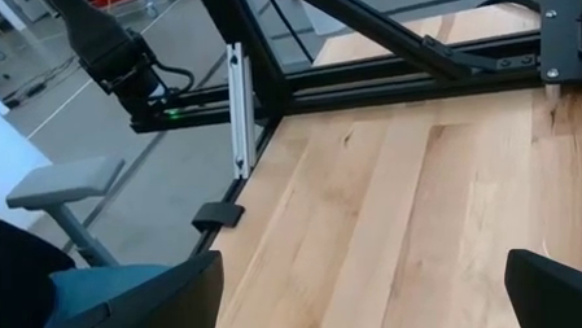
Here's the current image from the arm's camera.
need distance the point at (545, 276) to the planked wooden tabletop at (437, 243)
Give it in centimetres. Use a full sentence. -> The vector from the point at (545, 276) to the planked wooden tabletop at (437, 243) has a length of 24.0cm.
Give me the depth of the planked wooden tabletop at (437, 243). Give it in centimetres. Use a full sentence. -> Measured from the camera, the planked wooden tabletop at (437, 243) is 31.3cm away.
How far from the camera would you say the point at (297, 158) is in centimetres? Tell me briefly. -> The depth of the point at (297, 158) is 46.9cm.
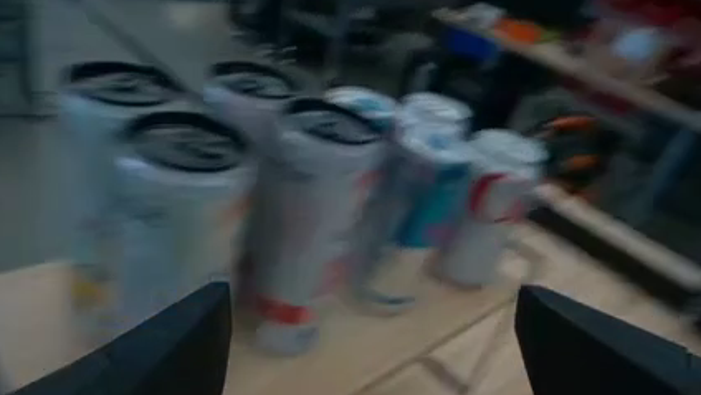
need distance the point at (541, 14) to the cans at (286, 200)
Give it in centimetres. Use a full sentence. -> The vector from the point at (541, 14) to the cans at (286, 200) has a length of 450.5cm.
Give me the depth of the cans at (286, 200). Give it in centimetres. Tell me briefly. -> Measured from the camera, the cans at (286, 200) are 28.6cm away.
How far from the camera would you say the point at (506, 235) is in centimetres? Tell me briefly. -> The depth of the point at (506, 235) is 43.4cm.
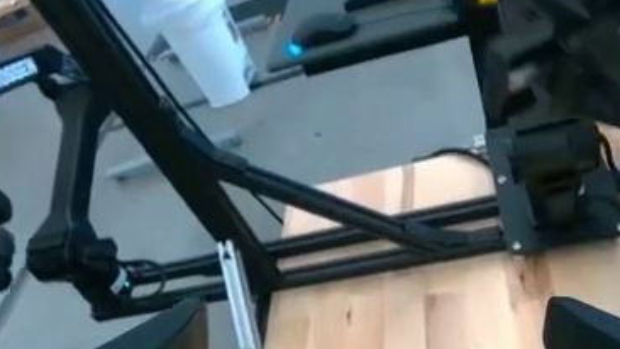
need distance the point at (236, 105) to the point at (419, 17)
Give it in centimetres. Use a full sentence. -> The vector from the point at (236, 105) to the point at (419, 17) has a length of 194.8cm.
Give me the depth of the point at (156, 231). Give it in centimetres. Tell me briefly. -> Measured from the camera, the point at (156, 231) is 230.4cm away.
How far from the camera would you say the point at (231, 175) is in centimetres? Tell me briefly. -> The depth of the point at (231, 175) is 56.3cm.
